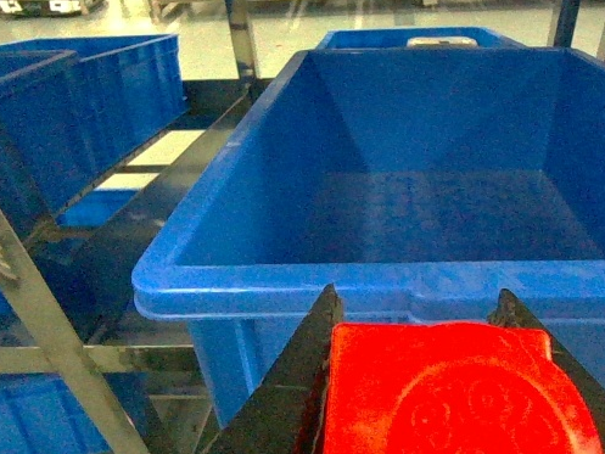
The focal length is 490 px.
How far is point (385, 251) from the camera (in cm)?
52.2
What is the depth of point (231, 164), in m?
0.307
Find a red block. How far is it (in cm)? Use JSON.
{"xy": [454, 402], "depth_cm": 6.1}
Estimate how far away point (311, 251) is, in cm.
52.0
